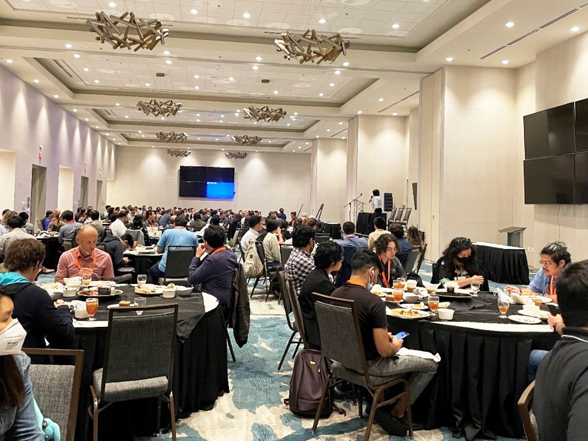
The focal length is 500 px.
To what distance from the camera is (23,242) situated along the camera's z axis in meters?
2.85

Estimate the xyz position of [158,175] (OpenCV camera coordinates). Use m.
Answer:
(-8.38, -2.79, 30.27)

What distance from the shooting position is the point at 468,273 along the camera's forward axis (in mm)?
5073

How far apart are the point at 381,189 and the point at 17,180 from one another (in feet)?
42.5

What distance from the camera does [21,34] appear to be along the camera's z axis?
10.7m

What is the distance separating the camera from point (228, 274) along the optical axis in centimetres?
453

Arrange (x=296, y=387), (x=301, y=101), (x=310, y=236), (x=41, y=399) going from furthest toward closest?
(x=301, y=101), (x=310, y=236), (x=296, y=387), (x=41, y=399)

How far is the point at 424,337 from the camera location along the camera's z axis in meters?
3.52

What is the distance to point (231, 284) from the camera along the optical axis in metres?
4.59

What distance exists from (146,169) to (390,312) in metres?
28.5

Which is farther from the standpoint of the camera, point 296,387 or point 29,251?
point 296,387

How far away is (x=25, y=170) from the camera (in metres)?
14.7

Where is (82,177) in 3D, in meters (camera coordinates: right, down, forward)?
(-9.38, -1.89, 21.60)

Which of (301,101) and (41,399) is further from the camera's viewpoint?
(301,101)

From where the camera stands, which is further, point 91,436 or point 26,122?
point 26,122

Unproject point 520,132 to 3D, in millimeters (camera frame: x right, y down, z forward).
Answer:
(5908, -2295, 13170)

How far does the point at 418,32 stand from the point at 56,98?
1213cm

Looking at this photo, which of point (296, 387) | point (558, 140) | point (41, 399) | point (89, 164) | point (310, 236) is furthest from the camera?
point (89, 164)

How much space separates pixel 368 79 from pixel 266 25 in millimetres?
5207

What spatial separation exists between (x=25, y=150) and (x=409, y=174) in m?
12.6

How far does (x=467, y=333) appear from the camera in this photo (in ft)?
10.9

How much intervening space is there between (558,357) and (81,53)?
12.7m

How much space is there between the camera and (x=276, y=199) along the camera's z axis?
3167cm
